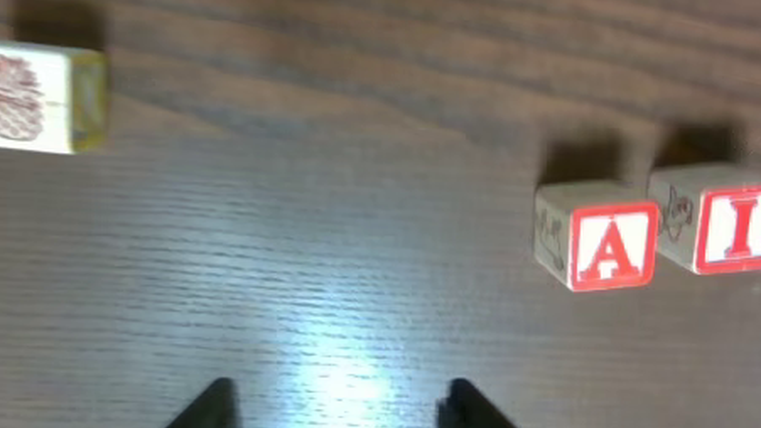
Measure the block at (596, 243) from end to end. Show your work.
Real size ≈ 3.9 cm
Edges: (596, 182), (596, 290)
Size in the image = 290 - 182 = 108 px
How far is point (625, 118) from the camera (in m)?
0.199
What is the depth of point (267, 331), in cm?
21.6
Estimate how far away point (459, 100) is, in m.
0.193
